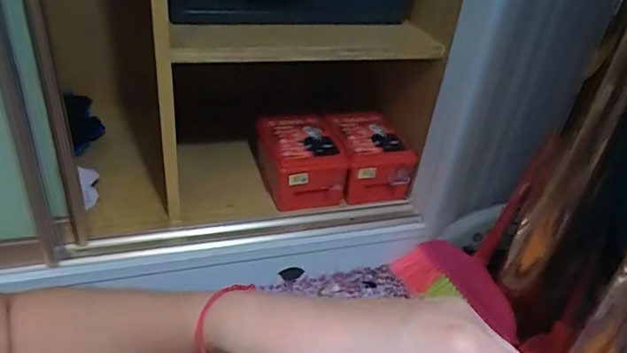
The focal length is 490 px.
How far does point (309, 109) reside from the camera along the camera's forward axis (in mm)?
958

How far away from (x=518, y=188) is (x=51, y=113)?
737 millimetres

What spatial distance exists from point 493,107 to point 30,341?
726mm

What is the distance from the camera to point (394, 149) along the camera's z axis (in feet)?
3.015

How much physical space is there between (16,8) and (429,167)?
68.2cm

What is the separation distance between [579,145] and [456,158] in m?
0.263

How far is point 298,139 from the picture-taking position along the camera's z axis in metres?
0.911

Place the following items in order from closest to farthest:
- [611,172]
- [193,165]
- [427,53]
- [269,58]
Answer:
[611,172] < [269,58] < [427,53] < [193,165]

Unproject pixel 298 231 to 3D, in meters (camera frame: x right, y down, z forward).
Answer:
(-0.028, 0.097, 0.877)

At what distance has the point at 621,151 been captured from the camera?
0.590m

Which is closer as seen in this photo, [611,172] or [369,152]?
[611,172]

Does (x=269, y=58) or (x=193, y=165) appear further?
(x=193, y=165)

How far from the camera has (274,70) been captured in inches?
30.69

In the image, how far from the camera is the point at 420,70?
869 millimetres

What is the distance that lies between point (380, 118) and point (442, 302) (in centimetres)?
81.1

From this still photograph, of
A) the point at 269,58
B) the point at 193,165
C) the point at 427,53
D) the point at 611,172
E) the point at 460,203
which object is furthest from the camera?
the point at 193,165

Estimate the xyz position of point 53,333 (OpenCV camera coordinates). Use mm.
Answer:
(-154, 92, 291)

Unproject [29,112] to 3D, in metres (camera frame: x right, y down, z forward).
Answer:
(-0.403, -0.091, 0.699)

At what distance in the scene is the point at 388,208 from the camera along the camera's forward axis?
3.042ft

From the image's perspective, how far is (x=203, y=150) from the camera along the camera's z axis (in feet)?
3.586

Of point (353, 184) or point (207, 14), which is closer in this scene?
point (207, 14)

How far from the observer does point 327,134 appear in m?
0.909

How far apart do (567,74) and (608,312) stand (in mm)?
474
